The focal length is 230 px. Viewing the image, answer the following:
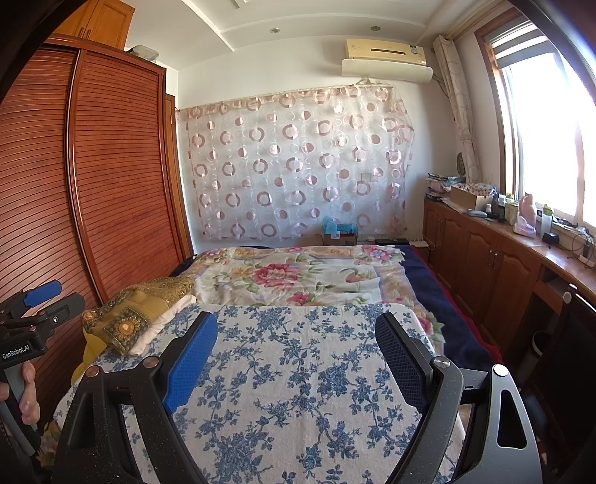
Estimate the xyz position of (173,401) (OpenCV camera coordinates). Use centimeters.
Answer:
(-4.6, 5.4, 7.1)

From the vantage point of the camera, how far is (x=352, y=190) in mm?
2037

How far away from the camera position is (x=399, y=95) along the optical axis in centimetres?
160.8

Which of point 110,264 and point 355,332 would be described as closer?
point 355,332

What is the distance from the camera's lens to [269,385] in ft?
1.193

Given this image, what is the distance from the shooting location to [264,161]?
2.036 metres

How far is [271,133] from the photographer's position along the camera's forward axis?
6.318 feet

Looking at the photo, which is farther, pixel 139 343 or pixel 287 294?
pixel 287 294

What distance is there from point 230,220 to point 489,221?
7.410 ft

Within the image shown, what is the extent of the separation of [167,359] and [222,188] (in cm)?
232.2

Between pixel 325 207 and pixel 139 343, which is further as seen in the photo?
pixel 325 207

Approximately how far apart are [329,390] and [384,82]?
2328 mm

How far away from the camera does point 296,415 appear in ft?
0.989

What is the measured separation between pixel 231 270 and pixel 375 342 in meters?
1.069

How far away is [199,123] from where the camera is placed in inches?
76.19

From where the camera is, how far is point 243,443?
0.256 meters

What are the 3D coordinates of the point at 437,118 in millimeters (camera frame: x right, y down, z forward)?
(1322, -1317, 1623)
